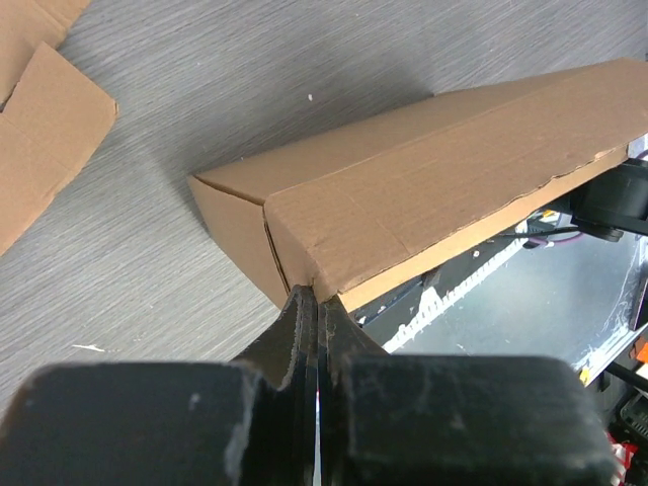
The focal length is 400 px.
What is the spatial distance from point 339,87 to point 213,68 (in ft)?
0.371

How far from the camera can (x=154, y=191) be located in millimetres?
310

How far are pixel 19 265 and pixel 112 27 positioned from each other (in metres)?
0.179

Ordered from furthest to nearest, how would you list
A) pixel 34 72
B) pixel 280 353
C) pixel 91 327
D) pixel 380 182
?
pixel 91 327 → pixel 34 72 → pixel 380 182 → pixel 280 353

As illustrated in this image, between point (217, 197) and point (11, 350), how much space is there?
0.212 m

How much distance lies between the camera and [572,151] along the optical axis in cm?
17.8

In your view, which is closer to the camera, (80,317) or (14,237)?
(14,237)

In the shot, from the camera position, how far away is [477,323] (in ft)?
1.859

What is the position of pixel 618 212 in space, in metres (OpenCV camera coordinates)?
(0.304, -0.034, 0.408)

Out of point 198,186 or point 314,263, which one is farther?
point 198,186

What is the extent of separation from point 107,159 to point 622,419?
163.74 inches

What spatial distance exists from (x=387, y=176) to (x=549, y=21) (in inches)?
17.18

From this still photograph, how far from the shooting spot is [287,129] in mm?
345

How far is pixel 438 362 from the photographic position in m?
0.034

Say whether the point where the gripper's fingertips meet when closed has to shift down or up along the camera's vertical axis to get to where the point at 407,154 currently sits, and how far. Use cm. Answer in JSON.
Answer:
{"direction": "up", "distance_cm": 6.0}

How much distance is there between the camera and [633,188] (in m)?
0.398

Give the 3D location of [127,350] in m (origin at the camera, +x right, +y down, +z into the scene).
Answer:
(-0.170, 0.090, 0.338)

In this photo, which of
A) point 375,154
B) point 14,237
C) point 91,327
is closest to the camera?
point 375,154

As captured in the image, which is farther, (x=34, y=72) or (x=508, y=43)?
(x=508, y=43)

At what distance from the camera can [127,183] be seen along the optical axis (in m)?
0.298

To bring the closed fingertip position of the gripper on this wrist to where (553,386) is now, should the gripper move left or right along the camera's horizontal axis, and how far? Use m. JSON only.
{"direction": "right", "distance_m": 0.022}

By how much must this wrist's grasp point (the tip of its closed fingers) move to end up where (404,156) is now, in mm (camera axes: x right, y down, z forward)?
(39, -58, 31)

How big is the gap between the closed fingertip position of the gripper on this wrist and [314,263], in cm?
2.2

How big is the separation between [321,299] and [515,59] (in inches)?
17.75

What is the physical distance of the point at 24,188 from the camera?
0.256m

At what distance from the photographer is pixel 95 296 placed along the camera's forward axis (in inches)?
12.28

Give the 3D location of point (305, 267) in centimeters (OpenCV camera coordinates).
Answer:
(-0.7, 0.8, 14.0)
